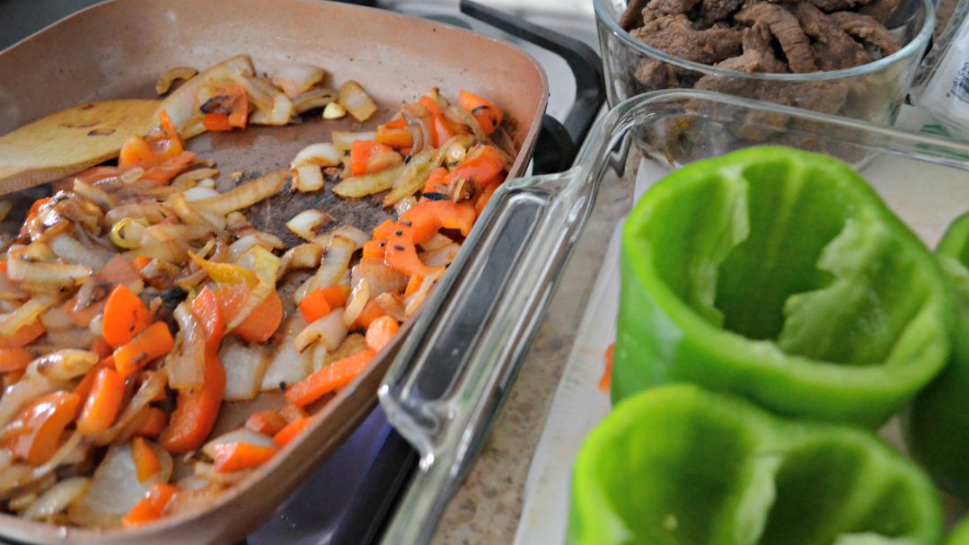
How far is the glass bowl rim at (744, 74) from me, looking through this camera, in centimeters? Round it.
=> 40
